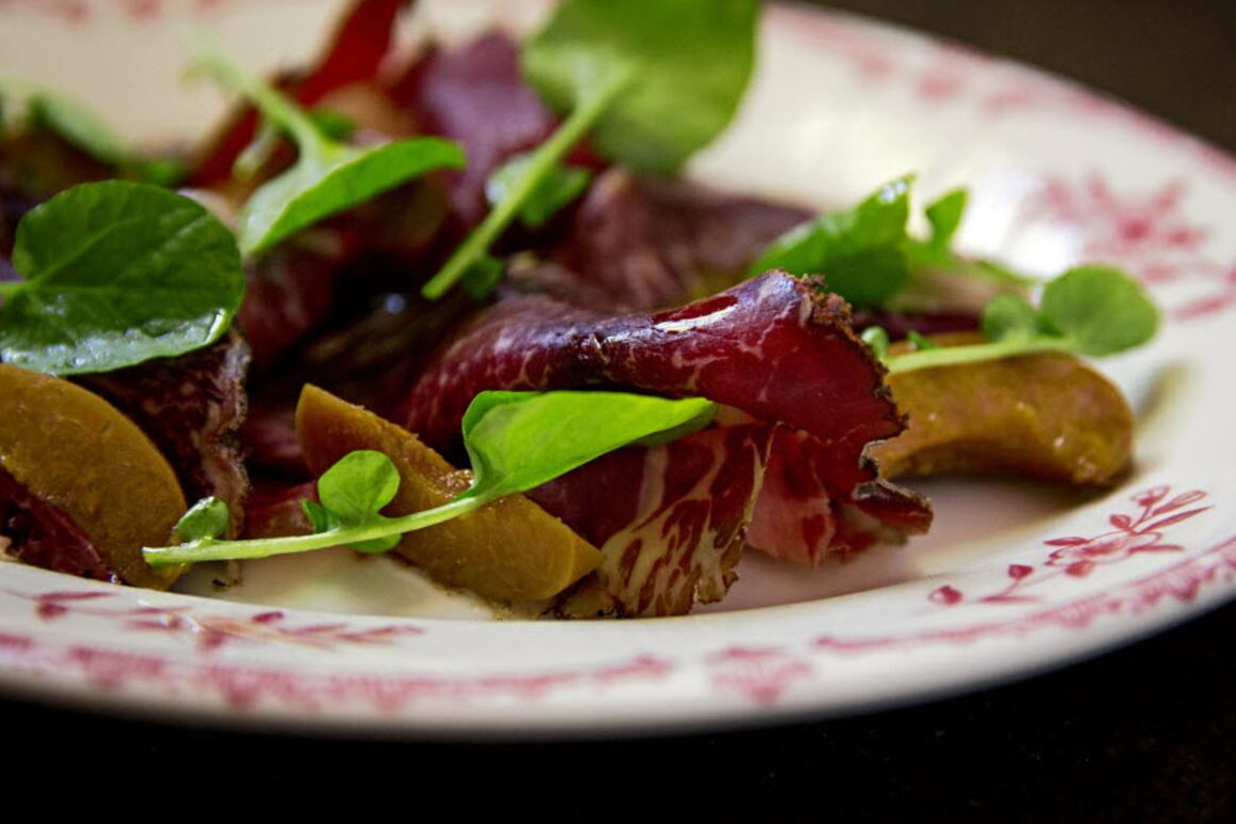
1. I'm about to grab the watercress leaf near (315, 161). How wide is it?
1.9 centimetres
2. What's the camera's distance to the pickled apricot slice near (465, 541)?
30.1 centimetres
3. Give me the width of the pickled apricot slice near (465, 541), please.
1.3 centimetres
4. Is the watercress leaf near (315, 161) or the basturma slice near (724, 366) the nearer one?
the basturma slice
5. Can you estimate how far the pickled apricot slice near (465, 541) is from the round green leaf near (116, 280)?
6.1 centimetres
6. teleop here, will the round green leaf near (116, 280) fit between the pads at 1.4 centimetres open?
no
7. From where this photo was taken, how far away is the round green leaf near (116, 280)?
31.8 centimetres
